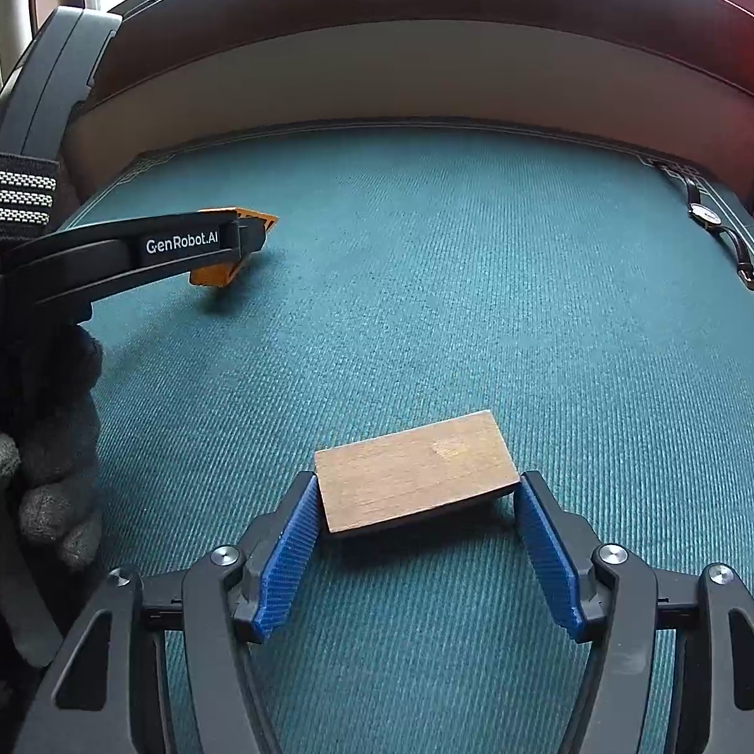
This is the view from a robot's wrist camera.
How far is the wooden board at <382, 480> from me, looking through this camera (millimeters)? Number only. 110
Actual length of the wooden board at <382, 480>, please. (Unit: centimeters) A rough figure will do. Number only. 6
